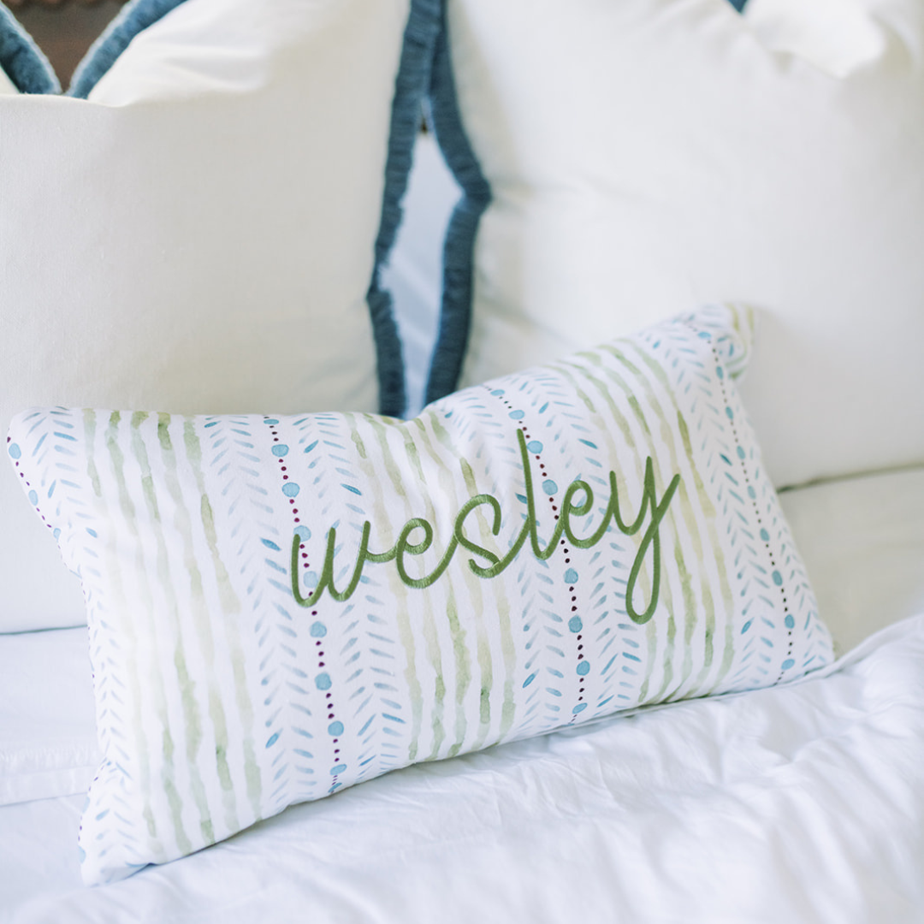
Q1. real length of the embroidered name located at 530,532? Report lengths in centimeters. Tell me briefly.
A1. 25.6 centimetres or so.

